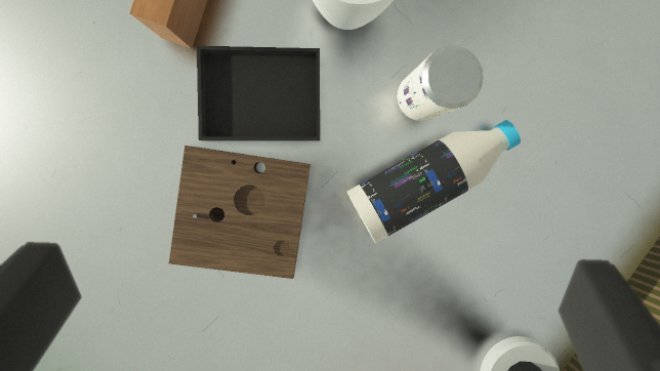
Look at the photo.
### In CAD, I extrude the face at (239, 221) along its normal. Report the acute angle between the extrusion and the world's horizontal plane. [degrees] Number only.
90

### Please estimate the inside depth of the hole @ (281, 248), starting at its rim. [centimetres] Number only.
0.3

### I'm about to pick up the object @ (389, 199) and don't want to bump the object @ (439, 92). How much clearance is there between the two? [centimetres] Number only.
2.3

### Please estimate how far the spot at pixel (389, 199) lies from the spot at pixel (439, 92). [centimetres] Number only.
12.3

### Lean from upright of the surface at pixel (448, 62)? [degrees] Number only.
90

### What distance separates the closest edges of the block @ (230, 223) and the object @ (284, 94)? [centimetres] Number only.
0.7

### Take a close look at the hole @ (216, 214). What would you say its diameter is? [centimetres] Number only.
1.6

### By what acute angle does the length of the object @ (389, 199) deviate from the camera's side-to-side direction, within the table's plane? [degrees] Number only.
29

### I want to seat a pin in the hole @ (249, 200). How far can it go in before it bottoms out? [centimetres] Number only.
0.7

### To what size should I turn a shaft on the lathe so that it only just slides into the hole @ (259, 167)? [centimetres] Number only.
1.2

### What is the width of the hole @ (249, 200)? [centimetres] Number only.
3.2

